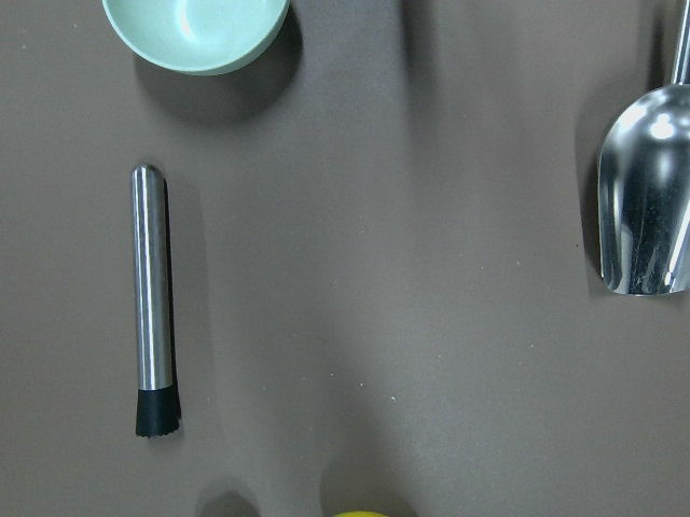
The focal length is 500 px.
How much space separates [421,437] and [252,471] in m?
0.14

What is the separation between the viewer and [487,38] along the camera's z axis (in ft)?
1.25

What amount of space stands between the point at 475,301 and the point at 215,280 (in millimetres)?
205

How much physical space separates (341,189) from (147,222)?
151 millimetres

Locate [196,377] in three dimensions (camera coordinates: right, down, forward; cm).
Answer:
(-12.0, 9.7, 39.9)

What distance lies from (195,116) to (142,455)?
0.904ft

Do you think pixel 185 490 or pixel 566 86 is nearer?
pixel 566 86

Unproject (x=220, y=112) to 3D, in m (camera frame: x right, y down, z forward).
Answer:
(-0.100, -0.114, 0.395)

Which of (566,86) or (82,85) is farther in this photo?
(82,85)

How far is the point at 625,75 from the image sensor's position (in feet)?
1.22

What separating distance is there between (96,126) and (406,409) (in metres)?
0.34

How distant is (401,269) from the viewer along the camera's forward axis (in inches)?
15.23

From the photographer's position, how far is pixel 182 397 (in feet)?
1.31

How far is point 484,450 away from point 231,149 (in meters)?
0.31

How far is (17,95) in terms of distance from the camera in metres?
0.41

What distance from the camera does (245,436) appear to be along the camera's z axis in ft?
1.30

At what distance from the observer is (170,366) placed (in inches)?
15.31

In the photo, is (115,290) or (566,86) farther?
(115,290)

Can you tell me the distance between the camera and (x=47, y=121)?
404mm

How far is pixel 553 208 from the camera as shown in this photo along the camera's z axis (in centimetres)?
37.8

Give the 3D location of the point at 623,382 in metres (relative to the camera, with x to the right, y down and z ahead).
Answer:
(0.210, 0.096, 0.377)
